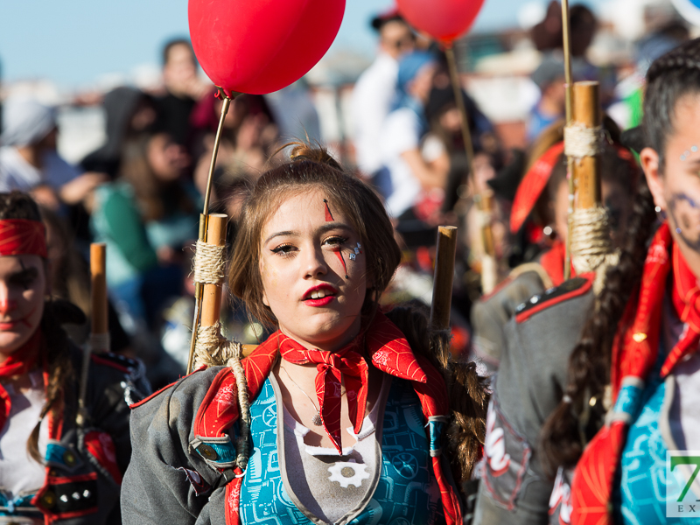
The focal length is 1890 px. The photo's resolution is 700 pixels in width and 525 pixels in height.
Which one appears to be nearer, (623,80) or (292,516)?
(292,516)

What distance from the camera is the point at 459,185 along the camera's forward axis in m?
13.0

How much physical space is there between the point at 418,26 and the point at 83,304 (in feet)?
7.68

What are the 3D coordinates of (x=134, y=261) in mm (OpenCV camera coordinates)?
(-1403, -9, 12314)

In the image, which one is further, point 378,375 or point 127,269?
point 127,269

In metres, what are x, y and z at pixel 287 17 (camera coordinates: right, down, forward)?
(-0.18, -0.69, 5.38)

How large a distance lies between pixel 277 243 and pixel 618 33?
137 feet

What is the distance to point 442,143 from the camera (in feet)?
45.2

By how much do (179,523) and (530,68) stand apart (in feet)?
90.1

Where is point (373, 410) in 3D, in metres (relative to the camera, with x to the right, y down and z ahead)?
(0.06, 0.38, 4.84)

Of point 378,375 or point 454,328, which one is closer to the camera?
point 378,375

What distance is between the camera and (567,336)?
358cm

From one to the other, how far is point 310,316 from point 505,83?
28512 millimetres

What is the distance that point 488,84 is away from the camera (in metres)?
33.3

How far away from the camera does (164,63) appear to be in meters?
14.6

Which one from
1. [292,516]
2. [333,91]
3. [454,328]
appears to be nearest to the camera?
[292,516]

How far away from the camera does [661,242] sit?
142 inches

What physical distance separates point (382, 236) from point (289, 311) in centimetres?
49

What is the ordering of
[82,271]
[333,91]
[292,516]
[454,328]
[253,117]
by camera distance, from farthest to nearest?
[333,91]
[253,117]
[454,328]
[82,271]
[292,516]

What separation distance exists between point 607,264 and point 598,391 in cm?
77

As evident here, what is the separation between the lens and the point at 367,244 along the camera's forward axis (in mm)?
5035

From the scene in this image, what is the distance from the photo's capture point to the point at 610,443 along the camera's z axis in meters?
3.37

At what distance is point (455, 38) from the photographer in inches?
368
